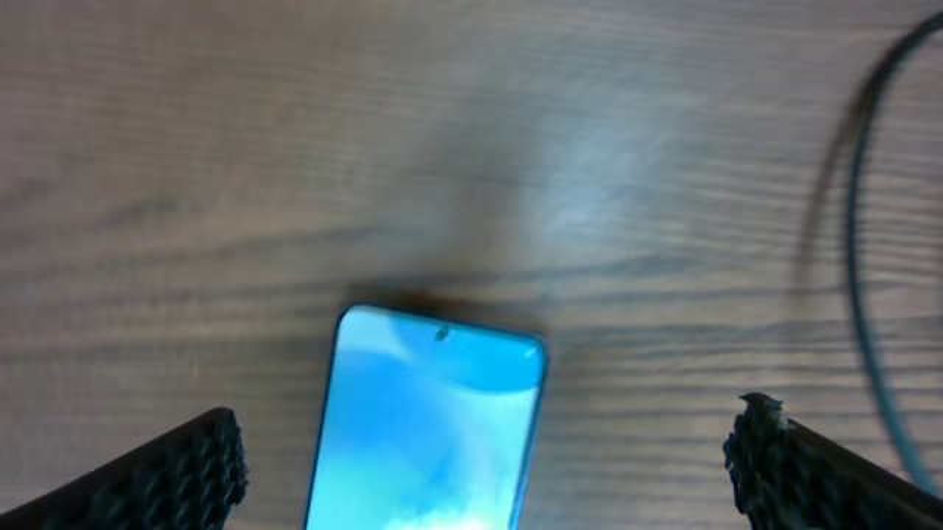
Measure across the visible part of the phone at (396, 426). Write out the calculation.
Physical size ~ 7.4 cm
Opposite edges: (323, 414), (531, 450)
Size in pixels = sqrt((531 - 323)**2 + (450 - 414)**2) = 211 px
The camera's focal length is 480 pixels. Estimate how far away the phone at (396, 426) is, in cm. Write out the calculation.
Distance = focal length * physical size / size in pixels = 480 * 7.4 / 211 = 16.8 cm
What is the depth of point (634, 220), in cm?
17.0
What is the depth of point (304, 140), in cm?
17.3
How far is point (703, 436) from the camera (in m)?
0.17
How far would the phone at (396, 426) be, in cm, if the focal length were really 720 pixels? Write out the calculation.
Distance = focal length * physical size / size in pixels = 720 * 7.4 / 211 = 25.3 cm
